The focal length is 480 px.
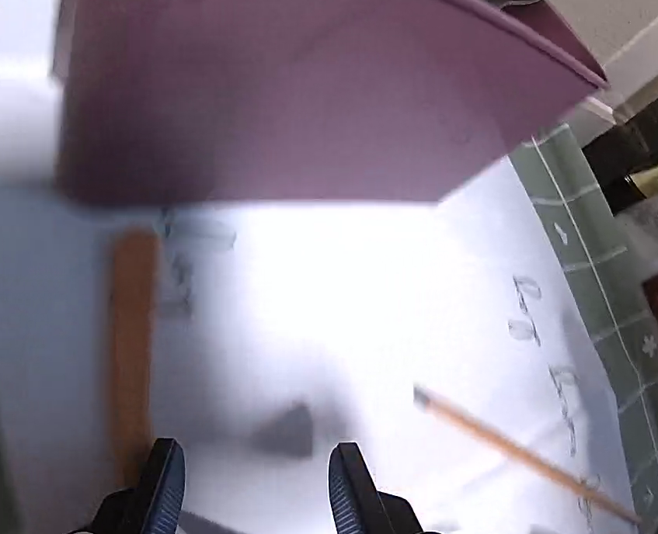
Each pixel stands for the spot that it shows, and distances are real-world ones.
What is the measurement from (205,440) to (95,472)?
3.3 centimetres

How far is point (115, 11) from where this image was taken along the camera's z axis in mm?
77

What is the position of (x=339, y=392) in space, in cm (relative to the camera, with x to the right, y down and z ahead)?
(0.4, 4.1, 15.6)

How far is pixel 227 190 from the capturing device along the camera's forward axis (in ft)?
0.513

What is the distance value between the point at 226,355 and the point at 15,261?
0.071 m

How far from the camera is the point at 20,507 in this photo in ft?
0.295

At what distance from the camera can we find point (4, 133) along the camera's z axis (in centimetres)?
13.2

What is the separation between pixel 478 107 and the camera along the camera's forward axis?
0.497ft

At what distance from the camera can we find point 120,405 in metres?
0.117

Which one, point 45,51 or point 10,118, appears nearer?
point 10,118

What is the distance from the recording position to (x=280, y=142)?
139 mm

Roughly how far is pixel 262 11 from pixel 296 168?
71mm

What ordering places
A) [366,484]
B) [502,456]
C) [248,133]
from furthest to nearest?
[502,456] > [248,133] > [366,484]

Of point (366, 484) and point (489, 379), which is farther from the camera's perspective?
point (489, 379)

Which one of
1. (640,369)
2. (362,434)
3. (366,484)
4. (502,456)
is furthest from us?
(640,369)

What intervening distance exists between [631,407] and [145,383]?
11.77 inches

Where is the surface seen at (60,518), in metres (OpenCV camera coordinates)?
(-0.067, 0.063, 0.094)

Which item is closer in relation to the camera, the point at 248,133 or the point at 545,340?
the point at 248,133

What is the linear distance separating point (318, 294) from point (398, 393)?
46mm

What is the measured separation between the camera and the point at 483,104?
15.0 cm

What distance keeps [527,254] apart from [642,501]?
0.600 feet

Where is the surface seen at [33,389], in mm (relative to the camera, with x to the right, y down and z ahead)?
(-78, 31, 106)

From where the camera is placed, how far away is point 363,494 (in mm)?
92
